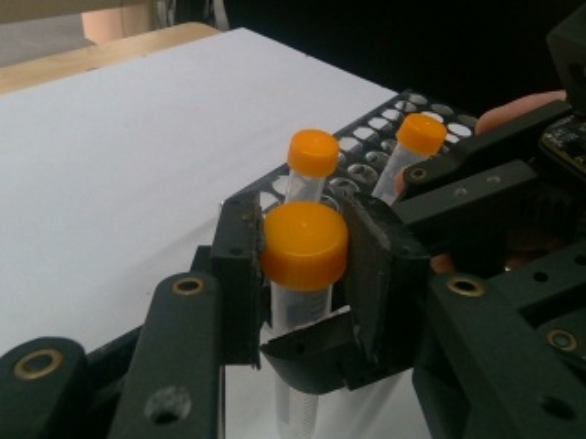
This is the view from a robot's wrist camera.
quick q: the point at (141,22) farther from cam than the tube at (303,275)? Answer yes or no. Yes
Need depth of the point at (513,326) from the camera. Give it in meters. 0.063 meters
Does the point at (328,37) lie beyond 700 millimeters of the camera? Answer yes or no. Yes
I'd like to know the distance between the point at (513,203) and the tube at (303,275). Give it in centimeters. 7.7 centimeters
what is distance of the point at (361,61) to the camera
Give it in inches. 45.5 inches
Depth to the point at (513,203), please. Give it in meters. 0.128 meters
